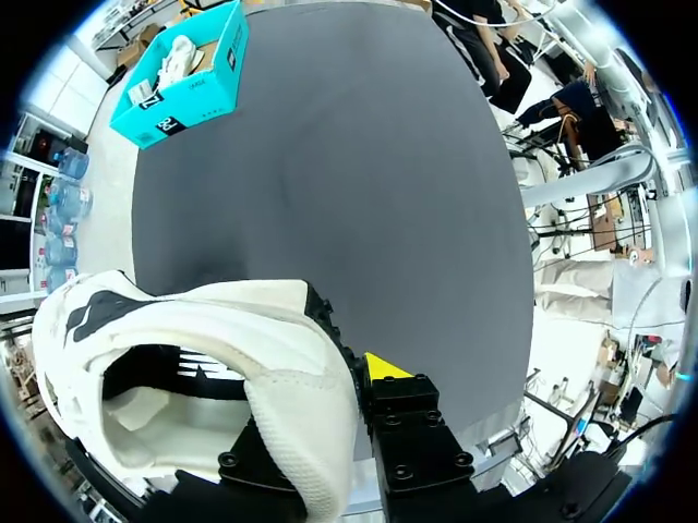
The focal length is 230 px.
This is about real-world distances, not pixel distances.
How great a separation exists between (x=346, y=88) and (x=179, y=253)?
1.676 ft

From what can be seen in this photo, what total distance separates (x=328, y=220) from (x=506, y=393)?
675 mm

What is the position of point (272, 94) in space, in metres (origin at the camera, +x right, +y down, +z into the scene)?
(-0.170, -0.392, 0.395)

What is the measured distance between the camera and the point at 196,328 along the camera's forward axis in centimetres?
7.0

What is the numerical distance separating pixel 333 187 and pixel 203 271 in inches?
11.80

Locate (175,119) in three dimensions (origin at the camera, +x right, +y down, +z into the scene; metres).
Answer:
(-0.381, -0.327, 0.322)

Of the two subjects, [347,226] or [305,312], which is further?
[347,226]

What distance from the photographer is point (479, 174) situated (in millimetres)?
446

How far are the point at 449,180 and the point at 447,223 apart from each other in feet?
0.326

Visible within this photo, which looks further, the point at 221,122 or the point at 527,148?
the point at 527,148

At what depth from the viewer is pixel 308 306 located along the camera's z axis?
119 millimetres

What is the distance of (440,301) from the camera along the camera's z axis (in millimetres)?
439

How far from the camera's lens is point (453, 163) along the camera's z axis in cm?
43.9

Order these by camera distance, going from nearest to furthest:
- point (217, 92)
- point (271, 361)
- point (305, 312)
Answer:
point (271, 361) → point (305, 312) → point (217, 92)

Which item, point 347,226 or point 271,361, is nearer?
point 271,361

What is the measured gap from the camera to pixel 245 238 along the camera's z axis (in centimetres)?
39.7

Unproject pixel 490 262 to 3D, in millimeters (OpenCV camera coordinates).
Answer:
(325, -11, 452)

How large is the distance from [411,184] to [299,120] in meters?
0.269

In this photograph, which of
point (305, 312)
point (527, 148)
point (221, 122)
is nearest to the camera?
point (305, 312)

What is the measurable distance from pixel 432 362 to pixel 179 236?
0.594 metres

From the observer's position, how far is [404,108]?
426 millimetres

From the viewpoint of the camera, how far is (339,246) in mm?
416

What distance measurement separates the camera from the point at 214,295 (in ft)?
0.348
